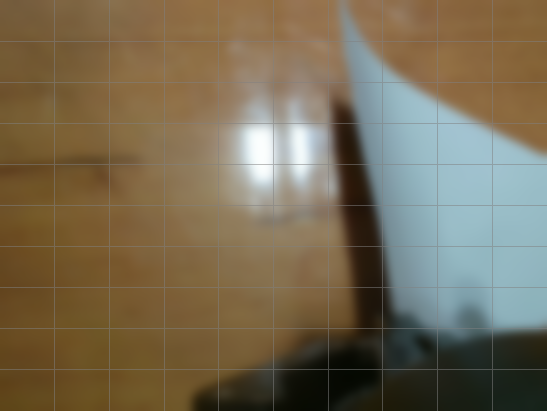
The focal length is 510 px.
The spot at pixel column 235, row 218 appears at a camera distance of 0.435 m.
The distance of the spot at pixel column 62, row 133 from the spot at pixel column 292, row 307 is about 0.240 m.
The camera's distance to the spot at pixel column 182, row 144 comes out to 0.439 m.
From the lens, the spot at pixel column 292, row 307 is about 0.430 m away.
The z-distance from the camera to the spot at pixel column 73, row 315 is 0.437 m.
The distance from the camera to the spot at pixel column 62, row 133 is 0.443 m.
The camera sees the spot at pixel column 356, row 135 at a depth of 0.434 m.
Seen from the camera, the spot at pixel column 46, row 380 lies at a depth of 0.435 m.
